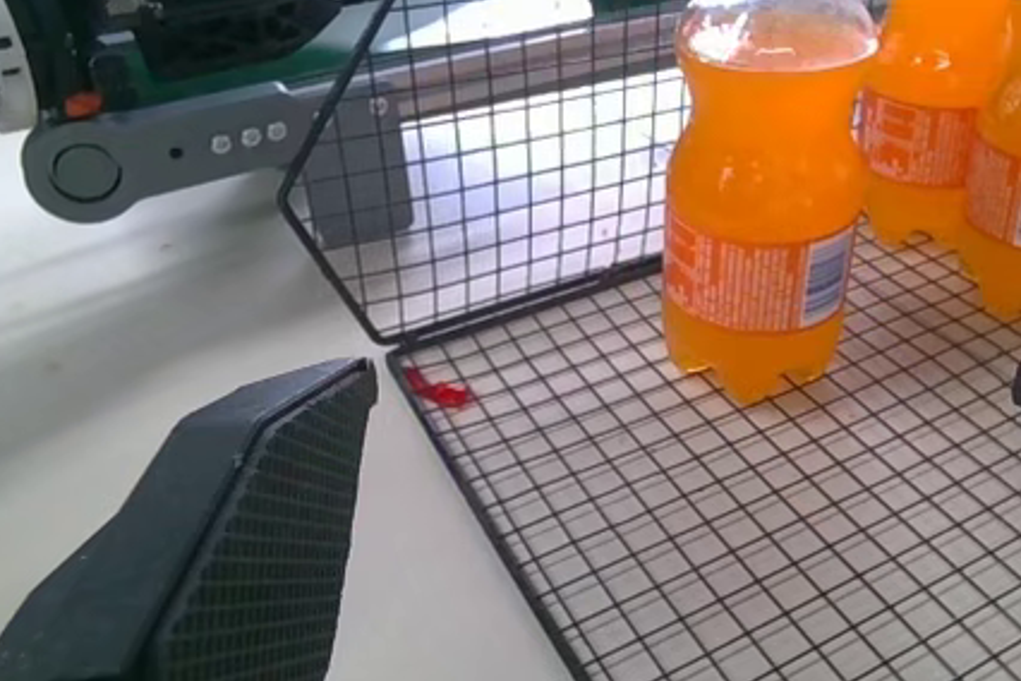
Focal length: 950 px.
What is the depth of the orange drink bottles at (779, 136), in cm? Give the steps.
Actual size ~ 5.3 cm
Endpoints: (685, 130), (857, 142)
Apparent size = sqrt((857 - 685)**2 + (142 - 130)**2) = 172 px
Depth = focal length * actual size / apparent size = 950 * 5.3 / 172 = 29.3 cm
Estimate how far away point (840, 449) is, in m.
0.307
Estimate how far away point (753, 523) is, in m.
0.281
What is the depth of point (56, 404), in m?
0.338
